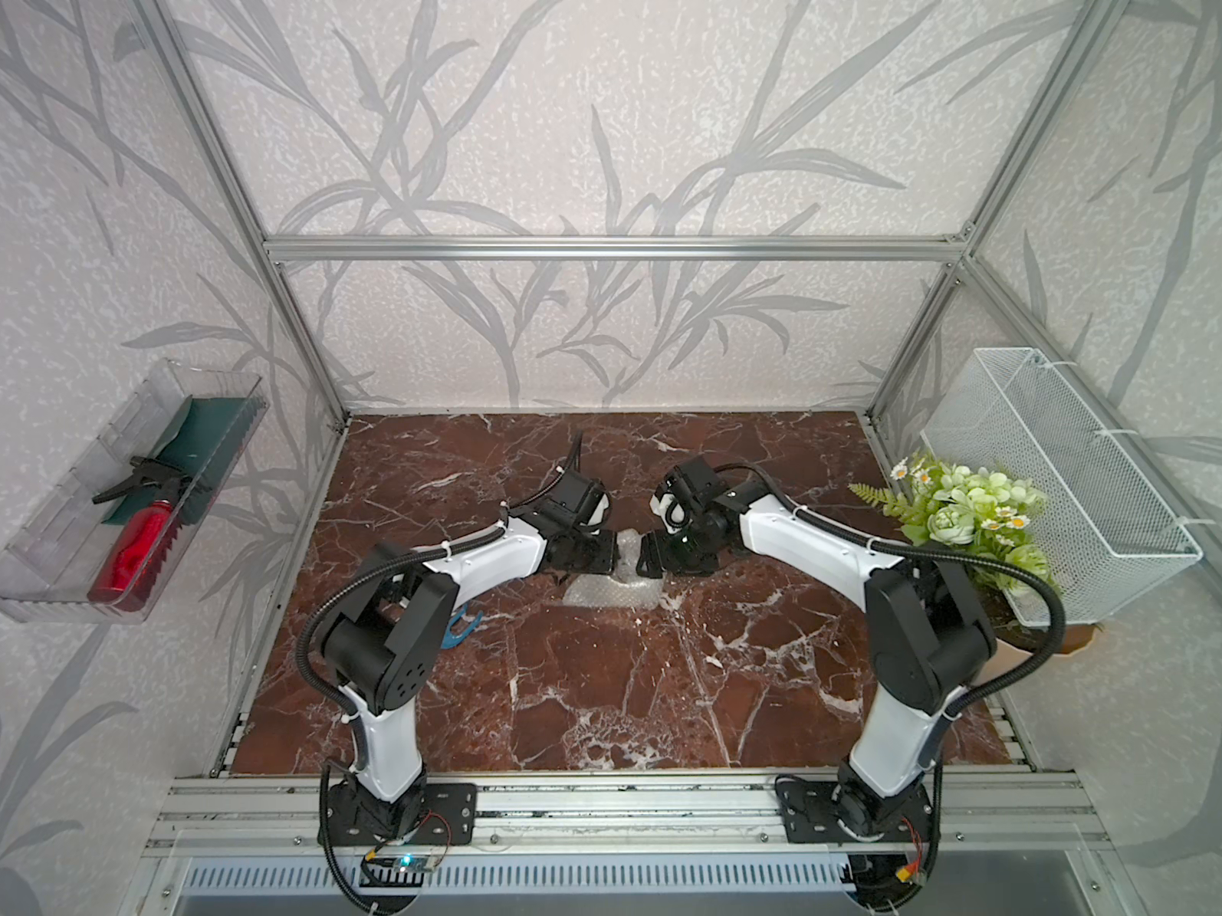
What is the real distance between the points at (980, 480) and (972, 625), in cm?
28.0
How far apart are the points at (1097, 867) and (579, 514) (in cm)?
79.5
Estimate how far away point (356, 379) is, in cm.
119.8
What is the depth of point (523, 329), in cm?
111.4
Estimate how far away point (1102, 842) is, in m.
0.740
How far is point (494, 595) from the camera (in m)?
0.960
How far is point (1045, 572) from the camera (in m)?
0.666
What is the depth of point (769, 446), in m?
1.174
